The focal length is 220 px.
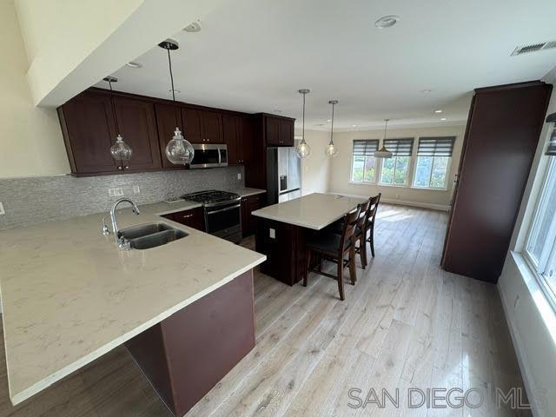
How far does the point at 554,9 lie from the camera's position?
111 cm

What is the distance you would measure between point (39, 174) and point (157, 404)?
8.33ft

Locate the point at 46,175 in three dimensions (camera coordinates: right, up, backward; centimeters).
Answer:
(-250, 35, -241)

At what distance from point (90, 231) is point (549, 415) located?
3.62 metres

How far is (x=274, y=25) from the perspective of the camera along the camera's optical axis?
1.29 meters

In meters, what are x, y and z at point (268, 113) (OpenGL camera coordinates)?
(-0.19, 1.84, -4.32)

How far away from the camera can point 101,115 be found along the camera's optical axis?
2578mm

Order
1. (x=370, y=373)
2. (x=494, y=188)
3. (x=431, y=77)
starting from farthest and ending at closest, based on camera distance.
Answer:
(x=494, y=188), (x=431, y=77), (x=370, y=373)

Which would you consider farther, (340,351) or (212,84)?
(212,84)

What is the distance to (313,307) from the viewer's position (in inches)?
96.7

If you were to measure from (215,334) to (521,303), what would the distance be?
2.61 meters

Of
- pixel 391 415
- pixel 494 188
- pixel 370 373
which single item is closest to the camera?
pixel 391 415

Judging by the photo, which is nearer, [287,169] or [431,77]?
[431,77]

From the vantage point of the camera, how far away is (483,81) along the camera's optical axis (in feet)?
7.47

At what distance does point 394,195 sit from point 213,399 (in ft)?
23.5

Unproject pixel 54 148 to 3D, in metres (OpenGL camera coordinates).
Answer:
(-2.43, 0.65, -2.42)

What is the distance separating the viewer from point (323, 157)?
798cm

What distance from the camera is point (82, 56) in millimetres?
1061

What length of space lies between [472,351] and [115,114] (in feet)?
14.4

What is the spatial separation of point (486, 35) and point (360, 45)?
0.73 meters

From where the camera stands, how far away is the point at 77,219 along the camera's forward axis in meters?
2.57

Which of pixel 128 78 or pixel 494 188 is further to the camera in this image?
pixel 494 188

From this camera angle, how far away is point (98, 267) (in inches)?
57.9
